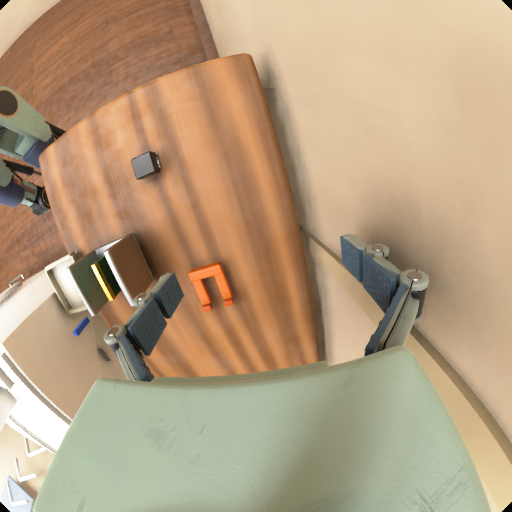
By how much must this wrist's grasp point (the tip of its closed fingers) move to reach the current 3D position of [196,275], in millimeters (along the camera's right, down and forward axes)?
(-86, 18, 127)

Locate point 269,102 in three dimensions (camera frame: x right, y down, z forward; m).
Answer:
(0.023, -0.261, 0.299)

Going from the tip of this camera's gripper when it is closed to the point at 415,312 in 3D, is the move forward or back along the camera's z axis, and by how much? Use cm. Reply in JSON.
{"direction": "back", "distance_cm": 9.5}

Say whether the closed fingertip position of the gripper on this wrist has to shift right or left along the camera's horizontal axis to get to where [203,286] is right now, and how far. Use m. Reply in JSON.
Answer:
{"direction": "left", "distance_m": 0.079}

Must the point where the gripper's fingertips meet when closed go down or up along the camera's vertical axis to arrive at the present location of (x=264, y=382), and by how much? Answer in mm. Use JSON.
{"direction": "down", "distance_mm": 18}

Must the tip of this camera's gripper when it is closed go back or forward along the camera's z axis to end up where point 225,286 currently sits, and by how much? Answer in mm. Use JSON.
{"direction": "forward", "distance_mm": 142}

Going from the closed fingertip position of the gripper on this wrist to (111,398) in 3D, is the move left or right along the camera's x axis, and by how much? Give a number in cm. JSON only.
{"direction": "left", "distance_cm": 4.1}

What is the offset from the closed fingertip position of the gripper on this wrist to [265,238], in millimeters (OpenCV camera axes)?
(13, -35, 133)

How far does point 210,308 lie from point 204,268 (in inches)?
2.50

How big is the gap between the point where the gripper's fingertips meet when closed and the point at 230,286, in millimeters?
165

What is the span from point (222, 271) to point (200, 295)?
0.054 metres

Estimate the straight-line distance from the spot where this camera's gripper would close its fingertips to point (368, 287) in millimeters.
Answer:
86

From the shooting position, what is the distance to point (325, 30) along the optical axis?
0.281ft

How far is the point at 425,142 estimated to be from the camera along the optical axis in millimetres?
69

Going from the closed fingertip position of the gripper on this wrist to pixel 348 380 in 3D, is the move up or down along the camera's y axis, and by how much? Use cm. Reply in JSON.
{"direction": "down", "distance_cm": 1.6}

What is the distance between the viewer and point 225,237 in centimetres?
29.7

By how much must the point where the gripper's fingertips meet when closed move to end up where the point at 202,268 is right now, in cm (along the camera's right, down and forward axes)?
(-7.7, 0.8, 12.8)

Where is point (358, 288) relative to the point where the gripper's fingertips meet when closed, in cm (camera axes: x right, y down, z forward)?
(9.8, 2.2, 1.9)

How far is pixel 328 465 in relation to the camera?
0.070 feet

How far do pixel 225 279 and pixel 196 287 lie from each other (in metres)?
0.046
